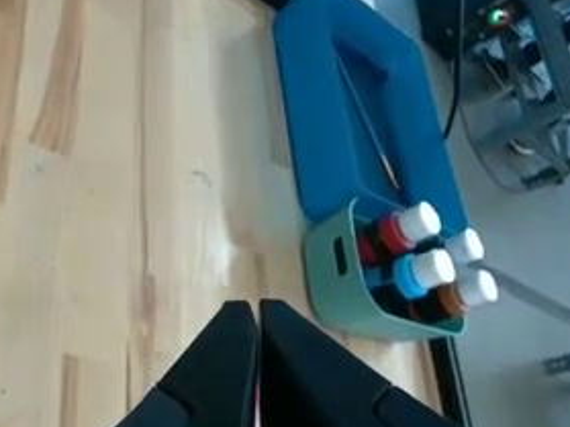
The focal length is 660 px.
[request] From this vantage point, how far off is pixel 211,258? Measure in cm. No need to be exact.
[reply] 48 cm
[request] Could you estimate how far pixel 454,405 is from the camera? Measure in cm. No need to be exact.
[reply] 64 cm
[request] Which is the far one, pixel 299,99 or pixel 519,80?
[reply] pixel 519,80
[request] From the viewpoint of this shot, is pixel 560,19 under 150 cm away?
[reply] nope
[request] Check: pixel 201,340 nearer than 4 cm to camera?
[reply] nope
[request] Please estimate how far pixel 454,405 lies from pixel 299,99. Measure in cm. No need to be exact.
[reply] 32 cm
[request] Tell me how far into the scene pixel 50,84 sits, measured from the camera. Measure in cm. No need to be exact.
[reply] 43 cm
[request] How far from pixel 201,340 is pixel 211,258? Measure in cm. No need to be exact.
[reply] 40 cm
